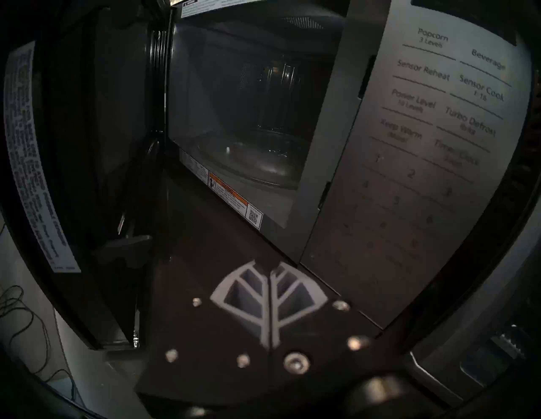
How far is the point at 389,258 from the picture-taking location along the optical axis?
0.124 m

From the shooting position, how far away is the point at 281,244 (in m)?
0.252

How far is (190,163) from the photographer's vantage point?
378 mm

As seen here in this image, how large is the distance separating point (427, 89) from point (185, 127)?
45.6 centimetres

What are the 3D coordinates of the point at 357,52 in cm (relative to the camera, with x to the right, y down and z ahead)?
(6.6, -11.3, 13.5)

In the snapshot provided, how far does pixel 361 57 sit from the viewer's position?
5.31 inches

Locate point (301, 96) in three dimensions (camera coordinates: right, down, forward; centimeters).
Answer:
(9.5, -30.1, 55.4)

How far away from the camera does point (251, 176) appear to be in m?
0.316

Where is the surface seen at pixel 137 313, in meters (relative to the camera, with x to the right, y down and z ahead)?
(-0.114, 0.096, 0.162)

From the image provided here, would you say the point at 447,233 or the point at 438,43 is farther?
the point at 447,233

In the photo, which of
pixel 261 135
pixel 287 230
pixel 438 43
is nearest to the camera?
pixel 438 43

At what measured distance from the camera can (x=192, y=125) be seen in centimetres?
45.2

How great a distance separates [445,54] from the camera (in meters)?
0.075

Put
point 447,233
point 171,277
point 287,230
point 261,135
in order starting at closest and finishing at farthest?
point 447,233, point 171,277, point 287,230, point 261,135

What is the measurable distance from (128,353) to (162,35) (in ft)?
1.534

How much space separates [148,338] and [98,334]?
4.6cm

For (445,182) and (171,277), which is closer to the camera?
(445,182)

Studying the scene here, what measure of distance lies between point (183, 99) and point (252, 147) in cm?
17.6

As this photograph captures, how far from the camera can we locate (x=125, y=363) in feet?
0.422

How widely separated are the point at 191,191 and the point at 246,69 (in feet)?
1.106

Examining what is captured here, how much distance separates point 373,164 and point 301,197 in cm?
10.0

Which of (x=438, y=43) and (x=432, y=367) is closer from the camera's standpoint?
(x=438, y=43)

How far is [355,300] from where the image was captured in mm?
150
